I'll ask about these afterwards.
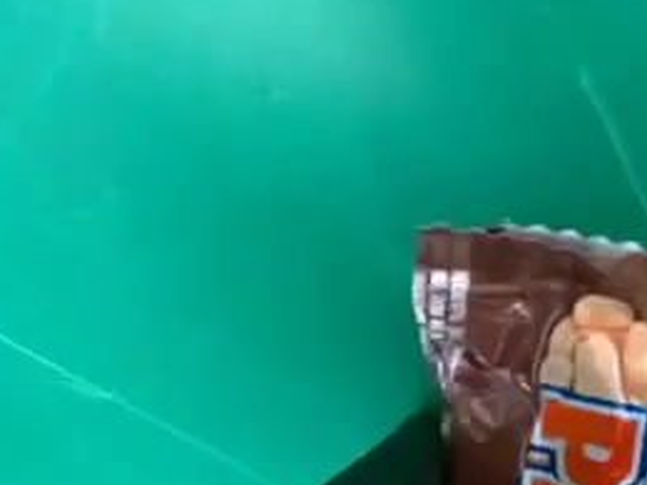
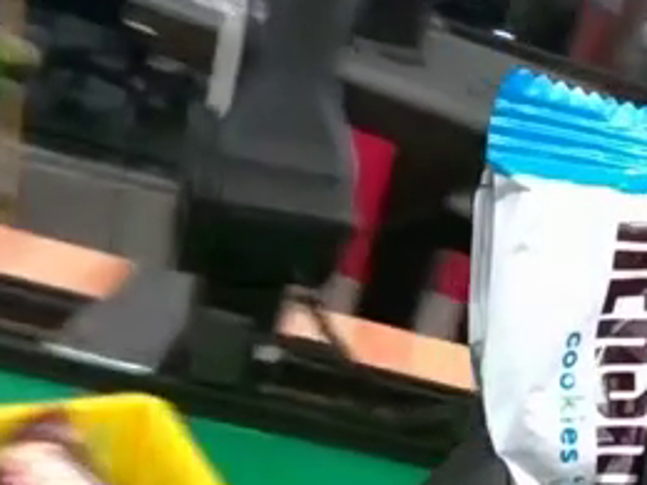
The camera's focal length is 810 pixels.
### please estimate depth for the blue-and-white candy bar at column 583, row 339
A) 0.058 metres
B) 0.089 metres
B) 0.089 metres

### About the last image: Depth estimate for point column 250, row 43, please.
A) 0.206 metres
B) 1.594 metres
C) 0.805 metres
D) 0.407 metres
D) 0.407 metres

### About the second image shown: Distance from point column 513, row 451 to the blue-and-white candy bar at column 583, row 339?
0.016 metres

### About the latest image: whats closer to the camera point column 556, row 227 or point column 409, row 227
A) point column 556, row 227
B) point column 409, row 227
A) point column 556, row 227

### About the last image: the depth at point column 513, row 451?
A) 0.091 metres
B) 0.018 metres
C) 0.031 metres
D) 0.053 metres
A) 0.091 metres

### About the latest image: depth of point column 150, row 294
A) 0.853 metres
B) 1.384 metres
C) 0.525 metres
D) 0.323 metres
C) 0.525 metres

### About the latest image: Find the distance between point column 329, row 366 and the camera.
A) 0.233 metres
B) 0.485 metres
B) 0.485 metres

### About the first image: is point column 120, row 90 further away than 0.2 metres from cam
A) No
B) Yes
A) No

